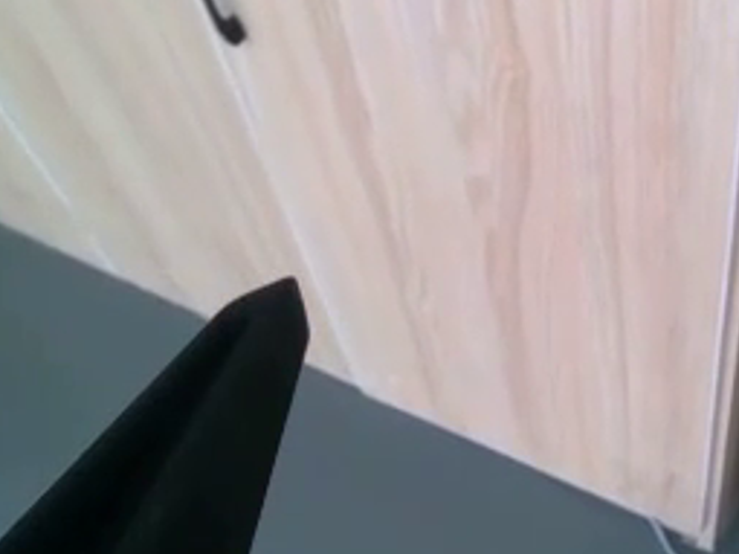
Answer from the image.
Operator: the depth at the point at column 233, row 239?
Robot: Depth: 1.083 m.
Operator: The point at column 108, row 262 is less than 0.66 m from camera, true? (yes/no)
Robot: no
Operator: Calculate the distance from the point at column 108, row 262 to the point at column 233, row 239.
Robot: Around 0.386 m, point to point.
